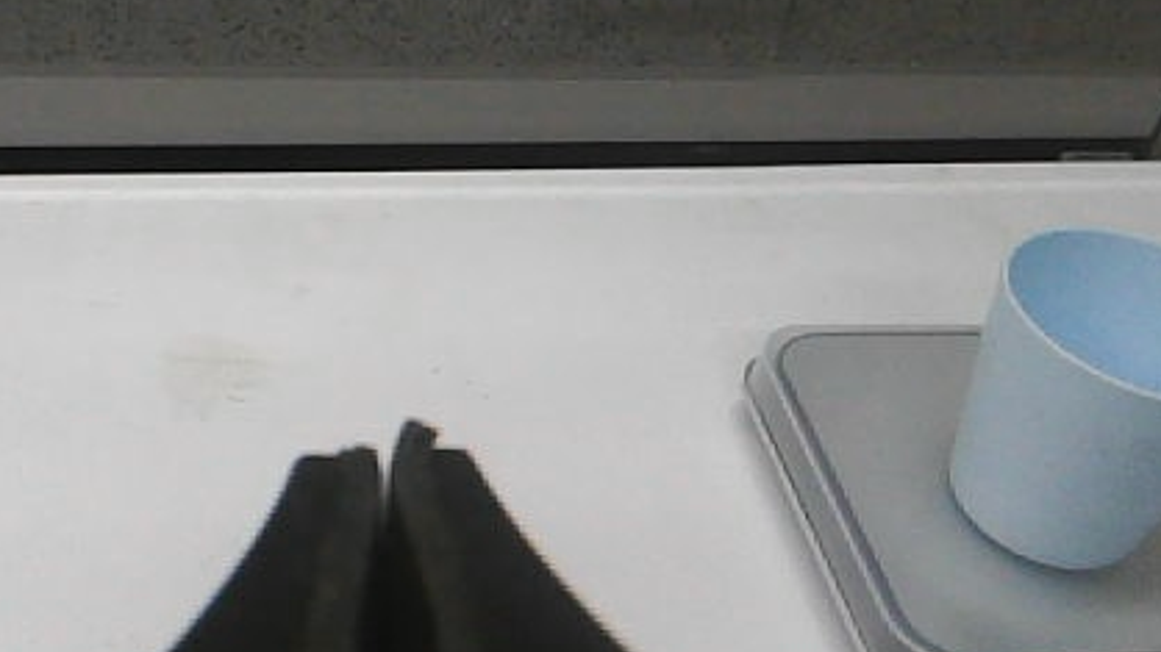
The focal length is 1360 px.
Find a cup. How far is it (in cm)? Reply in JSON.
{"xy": [1065, 359], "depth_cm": 36.7}
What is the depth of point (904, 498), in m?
0.43
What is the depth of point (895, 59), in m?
0.61
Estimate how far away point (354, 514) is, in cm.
11.0
